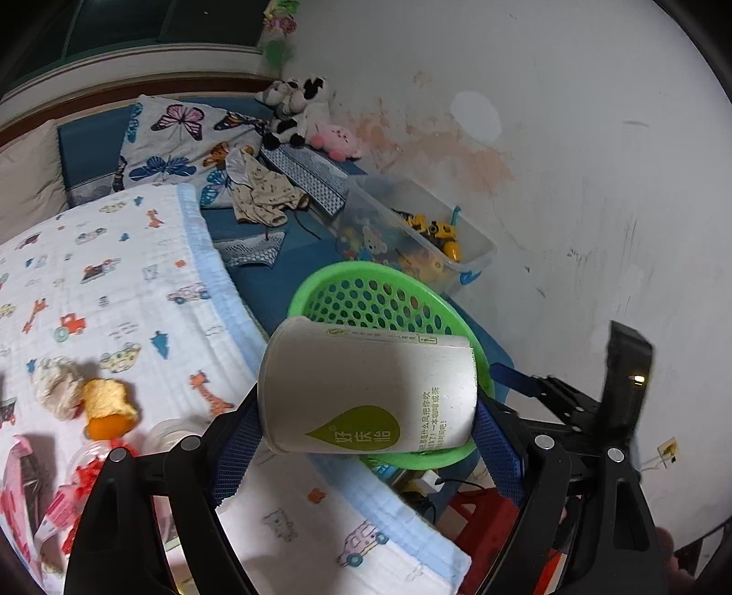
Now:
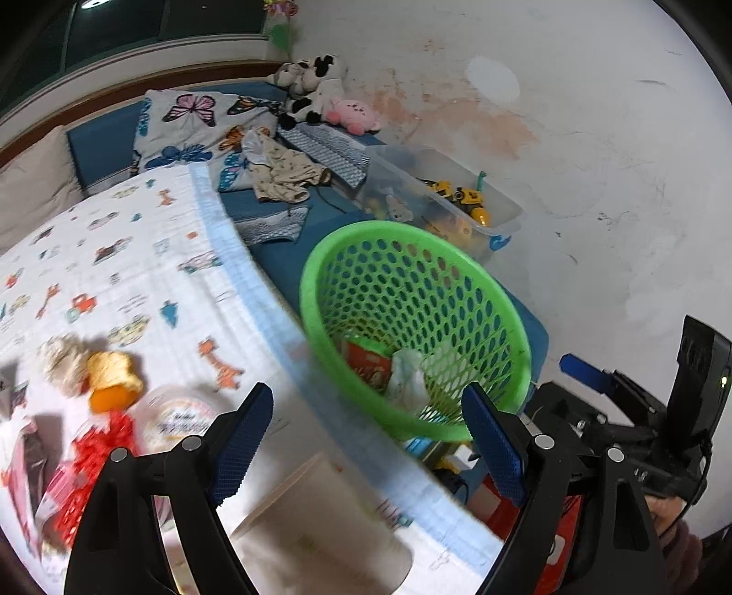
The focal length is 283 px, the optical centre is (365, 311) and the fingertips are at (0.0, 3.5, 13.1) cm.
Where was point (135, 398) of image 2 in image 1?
[131, 426]
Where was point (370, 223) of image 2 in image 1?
[352, 263]
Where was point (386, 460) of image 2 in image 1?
[363, 485]
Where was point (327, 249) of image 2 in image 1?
[311, 288]
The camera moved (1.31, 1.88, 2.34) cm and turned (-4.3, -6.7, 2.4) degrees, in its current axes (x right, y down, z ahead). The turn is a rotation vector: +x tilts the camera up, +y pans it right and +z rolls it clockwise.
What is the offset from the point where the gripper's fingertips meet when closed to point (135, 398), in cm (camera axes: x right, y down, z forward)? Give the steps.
In image 1: (131, 426)
Lens distortion: too large to triangulate
Estimated depth ≈ 15.2 cm
Right of the camera ≈ -17.3 cm
Down from the camera ≈ 6.5 cm
From the fingertips = (right, down, depth) − fingertips = (-17.3, 6.5, 15.2) − (0.0, 3.5, 13.1) = (-17.3, 3.0, 2.1) cm
Would the fingertips close on that exact spot? no
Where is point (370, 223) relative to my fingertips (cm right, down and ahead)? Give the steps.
In image 1: (352, 263)
Lens distortion: too large to triangulate
Estimated depth ≈ 33.0 cm
Right of the camera ≈ 0.7 cm
Down from the camera ≈ -10.6 cm
From the fingertips = (right, down, depth) − fingertips = (0.7, -10.6, 33.0) − (0.0, 3.5, 13.1) = (0.7, -14.1, 19.9) cm
Would the fingertips close on that exact spot? no
